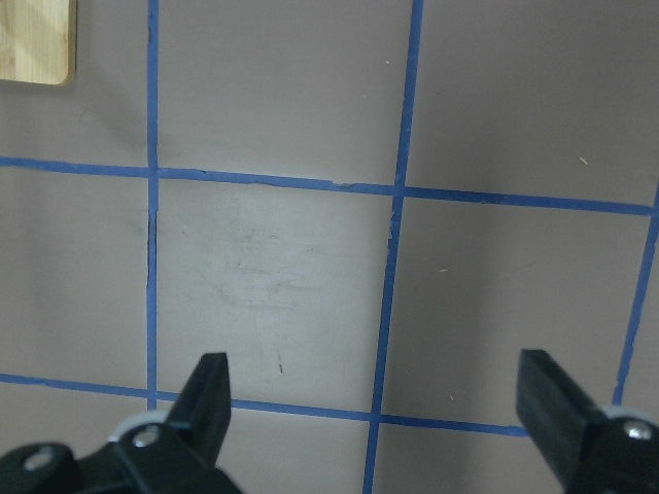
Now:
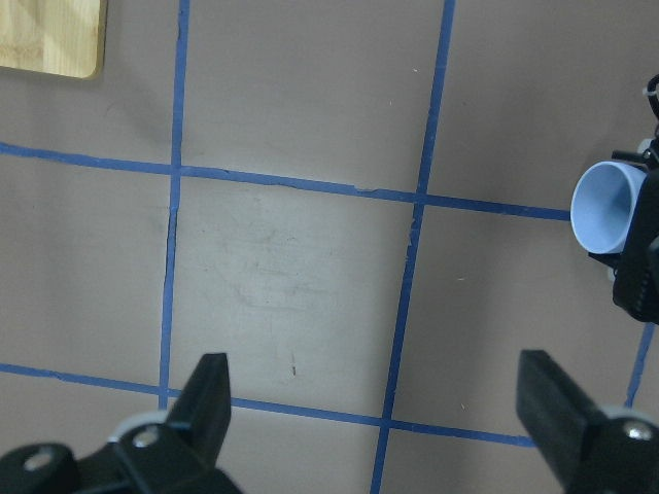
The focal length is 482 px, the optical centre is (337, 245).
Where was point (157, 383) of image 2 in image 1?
[145, 386]
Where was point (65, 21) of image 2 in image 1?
[35, 28]
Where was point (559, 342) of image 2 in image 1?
[546, 329]
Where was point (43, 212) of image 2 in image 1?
[24, 220]
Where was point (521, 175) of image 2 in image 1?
[499, 163]
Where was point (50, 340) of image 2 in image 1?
[38, 347]
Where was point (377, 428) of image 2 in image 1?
[366, 423]
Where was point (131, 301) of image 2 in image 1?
[115, 305]
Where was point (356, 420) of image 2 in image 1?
[346, 416]
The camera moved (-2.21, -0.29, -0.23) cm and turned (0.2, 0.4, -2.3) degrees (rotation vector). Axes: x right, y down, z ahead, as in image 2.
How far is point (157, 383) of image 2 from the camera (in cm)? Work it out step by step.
In image 1: (145, 386)
Lens distortion: small
Corrected for the turn = (145, 386) rotated by (-0.2, -0.4, 2.3) degrees = (135, 380)
Parallax in x = 135 - 157 = -22 px
Pixels from centre = 135 - 337 = -202 px
Depth = (focal length × move right - pixels from centre × move ahead) / parallax = (482 × (-2.21) - (-202) × (-0.23)) / (-22) = (-1065.22 - 46.46) / (-22) = -1111.68 / (-22) = 50.5 cm
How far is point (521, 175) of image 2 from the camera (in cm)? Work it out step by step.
In image 1: (499, 163)
Lens distortion: small
Corrected for the turn = (499, 163) rotated by (-0.2, -0.4, 2.3) degrees = (498, 171)
Parallax in x = 498 - 521 = -23 px
Pixels from centre = 498 - 337 = 161 px
Depth = (focal length × move right - pixels from centre × move ahead) / parallax = (482 × (-2.21) - 161 × (-0.23)) / (-23) = (-1065.22 - (-37.03)) / (-23) = -1028.19 / (-23) = 44.7 cm
